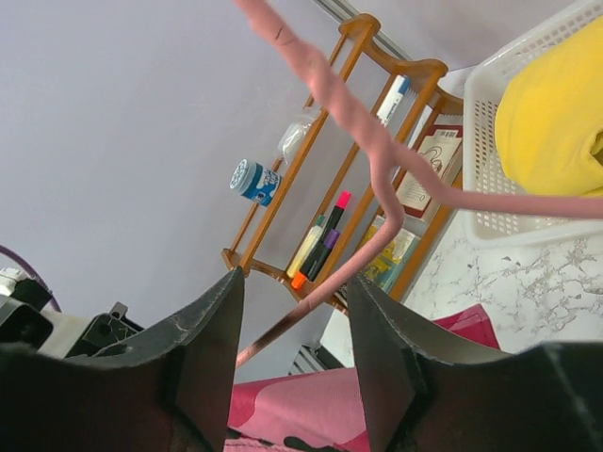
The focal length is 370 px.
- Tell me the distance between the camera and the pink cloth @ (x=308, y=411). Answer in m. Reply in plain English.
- Estimated at 0.178m.
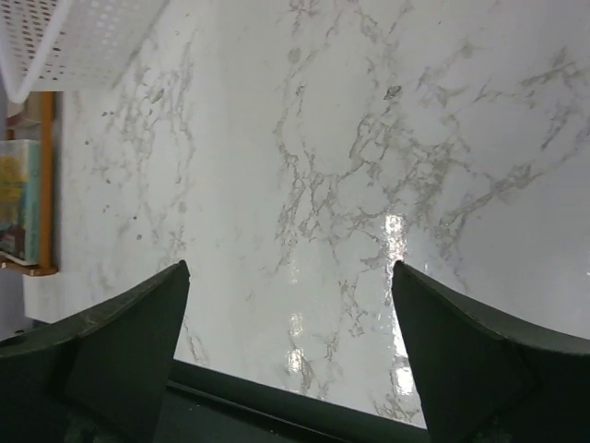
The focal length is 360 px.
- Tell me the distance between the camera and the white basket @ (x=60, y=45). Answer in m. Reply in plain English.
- Estimated at 0.349m.
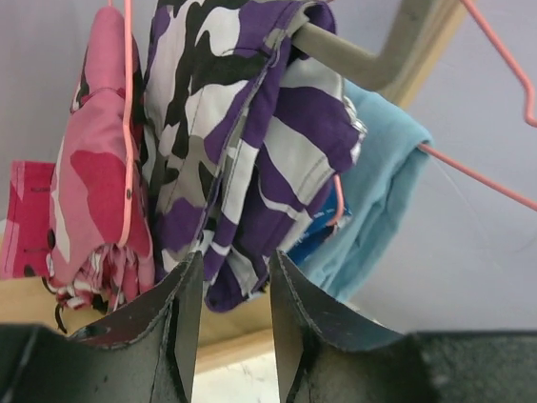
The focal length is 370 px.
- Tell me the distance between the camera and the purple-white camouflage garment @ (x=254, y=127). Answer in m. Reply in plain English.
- Estimated at 0.198m.
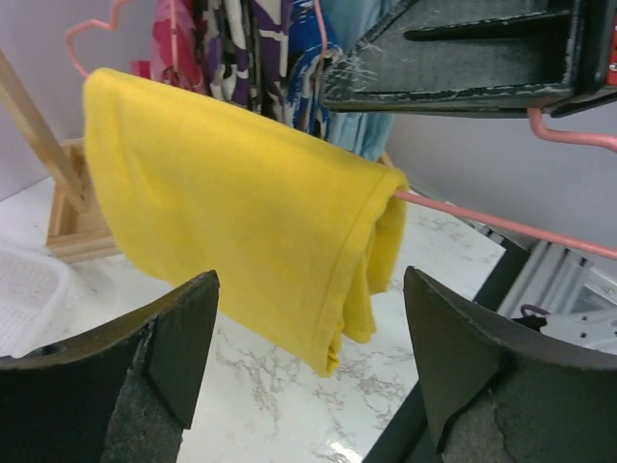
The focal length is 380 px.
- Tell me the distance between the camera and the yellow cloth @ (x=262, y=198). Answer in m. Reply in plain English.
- Estimated at 0.222m.
